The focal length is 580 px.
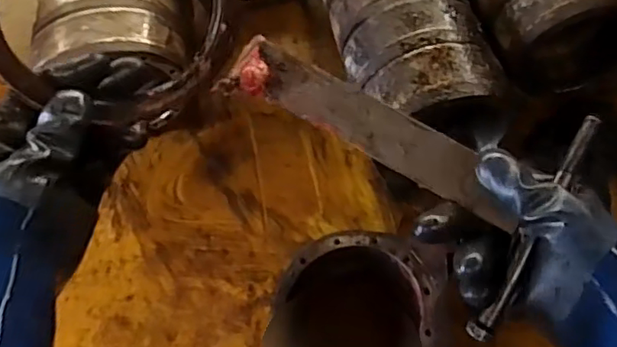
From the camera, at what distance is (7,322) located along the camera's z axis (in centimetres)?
35.4

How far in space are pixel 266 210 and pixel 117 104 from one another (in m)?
0.579

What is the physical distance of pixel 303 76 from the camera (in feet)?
1.308

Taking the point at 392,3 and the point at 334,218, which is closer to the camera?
the point at 392,3

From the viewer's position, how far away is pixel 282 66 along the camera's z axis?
406 millimetres

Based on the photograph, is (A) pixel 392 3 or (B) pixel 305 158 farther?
(B) pixel 305 158

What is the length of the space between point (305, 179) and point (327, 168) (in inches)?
1.60

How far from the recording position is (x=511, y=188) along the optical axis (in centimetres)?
32.9

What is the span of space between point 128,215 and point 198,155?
14.3 cm

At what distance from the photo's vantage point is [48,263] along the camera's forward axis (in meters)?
0.382

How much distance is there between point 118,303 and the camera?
0.943m

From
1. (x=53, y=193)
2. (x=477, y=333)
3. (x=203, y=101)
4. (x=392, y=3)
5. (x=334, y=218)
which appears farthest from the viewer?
(x=203, y=101)

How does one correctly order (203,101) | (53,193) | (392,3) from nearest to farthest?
(53,193) → (392,3) → (203,101)

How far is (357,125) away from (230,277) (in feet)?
1.985

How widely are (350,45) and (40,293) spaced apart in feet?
1.950

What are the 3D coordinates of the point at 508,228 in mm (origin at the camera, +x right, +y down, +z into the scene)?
(125, 34, 351)

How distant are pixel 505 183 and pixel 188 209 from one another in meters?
0.744

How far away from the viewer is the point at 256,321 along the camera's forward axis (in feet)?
2.959

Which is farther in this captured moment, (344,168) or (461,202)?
(344,168)

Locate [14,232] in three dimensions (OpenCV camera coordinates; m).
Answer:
(-0.164, 0.031, 0.370)

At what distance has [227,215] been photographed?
0.993 metres

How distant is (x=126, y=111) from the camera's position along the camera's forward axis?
425mm

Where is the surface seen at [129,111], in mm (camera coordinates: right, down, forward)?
(-122, -45, 427)
